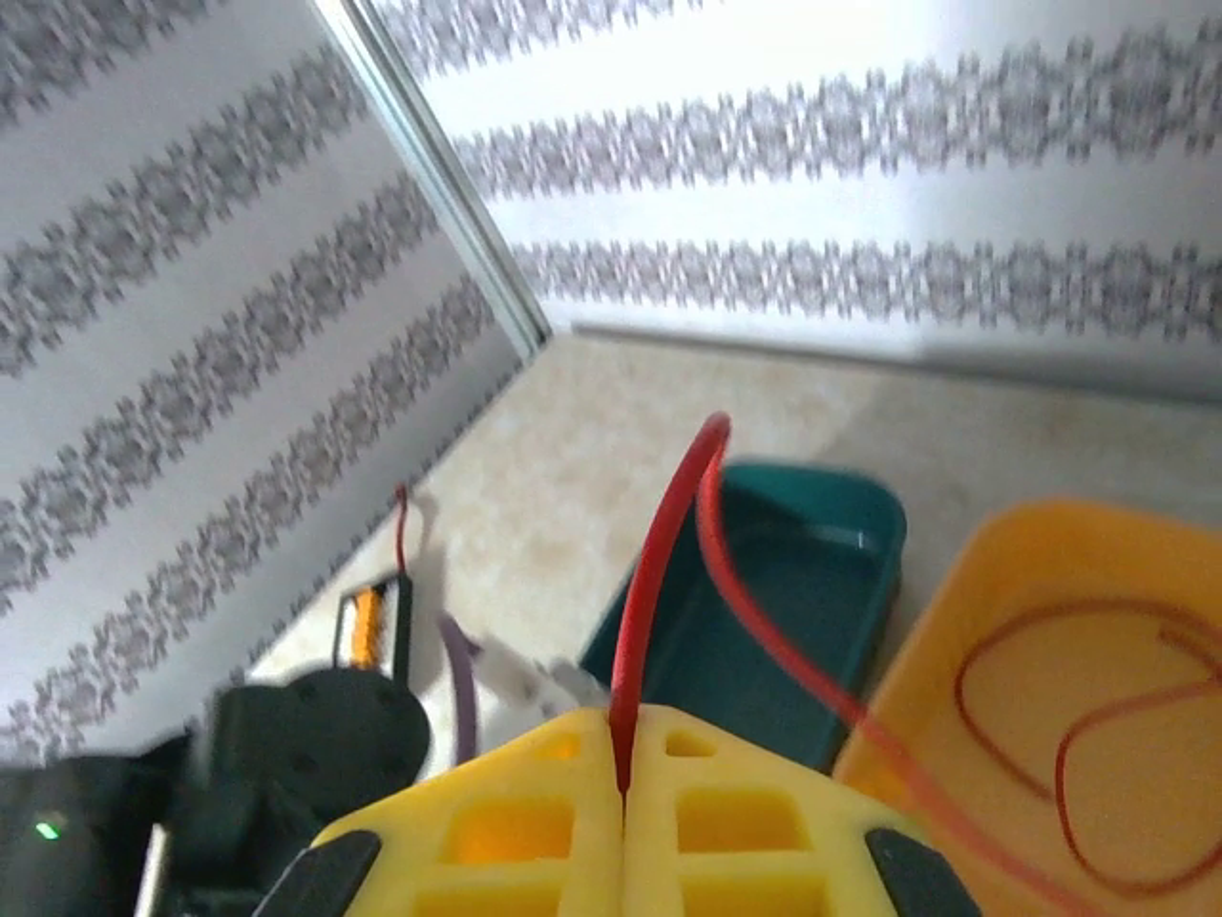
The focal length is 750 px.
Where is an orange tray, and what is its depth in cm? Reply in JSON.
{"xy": [1066, 644], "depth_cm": 42.7}
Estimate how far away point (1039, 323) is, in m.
0.554
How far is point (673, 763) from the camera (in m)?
0.075
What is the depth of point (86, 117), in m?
0.590
